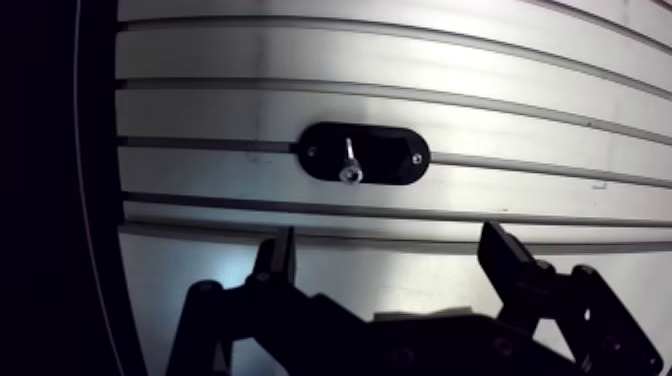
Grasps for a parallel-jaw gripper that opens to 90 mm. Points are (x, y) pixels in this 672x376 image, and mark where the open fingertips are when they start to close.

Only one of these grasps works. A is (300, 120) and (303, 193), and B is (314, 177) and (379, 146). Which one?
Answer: B

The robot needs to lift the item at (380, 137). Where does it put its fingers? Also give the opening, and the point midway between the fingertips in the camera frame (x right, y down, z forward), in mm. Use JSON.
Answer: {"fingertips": [[359, 203], [362, 117]], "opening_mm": 64, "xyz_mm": [29, -22, 279]}

